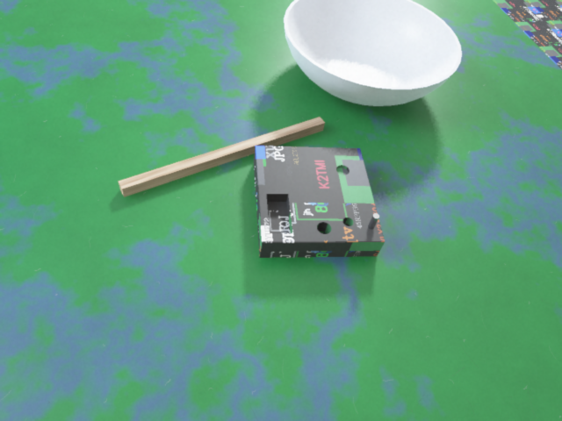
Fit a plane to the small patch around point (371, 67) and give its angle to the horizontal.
0°

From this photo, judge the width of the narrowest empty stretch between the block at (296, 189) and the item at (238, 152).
10 millimetres

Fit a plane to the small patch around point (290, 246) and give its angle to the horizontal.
89°

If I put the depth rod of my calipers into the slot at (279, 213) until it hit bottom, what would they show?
10 millimetres

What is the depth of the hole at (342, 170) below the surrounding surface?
3 millimetres

